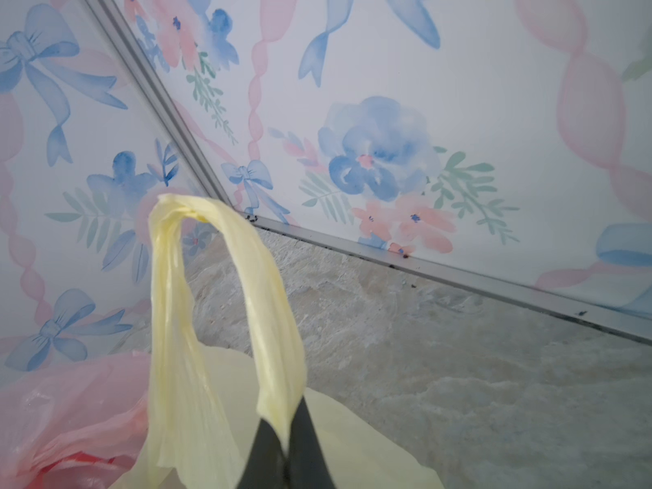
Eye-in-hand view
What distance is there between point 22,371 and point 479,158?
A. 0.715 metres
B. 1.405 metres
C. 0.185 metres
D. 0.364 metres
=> A
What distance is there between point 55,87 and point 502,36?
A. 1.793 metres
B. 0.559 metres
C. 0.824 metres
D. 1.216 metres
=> B
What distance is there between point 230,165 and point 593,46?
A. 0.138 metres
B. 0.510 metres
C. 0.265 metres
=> B
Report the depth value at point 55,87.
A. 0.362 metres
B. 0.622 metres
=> A
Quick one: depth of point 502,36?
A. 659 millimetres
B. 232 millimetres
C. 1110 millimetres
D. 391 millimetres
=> B
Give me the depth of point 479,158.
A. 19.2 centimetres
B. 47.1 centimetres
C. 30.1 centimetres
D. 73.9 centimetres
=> C
